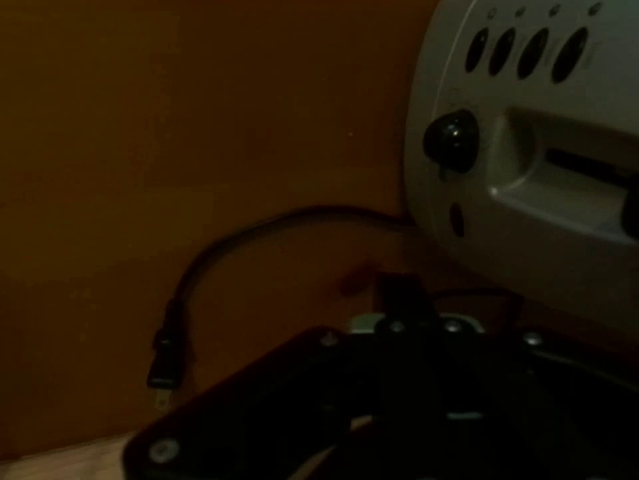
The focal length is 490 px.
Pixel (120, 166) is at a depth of 9.1 inches.
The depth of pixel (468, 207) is 8.2 inches.
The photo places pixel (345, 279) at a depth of 11.8 inches.
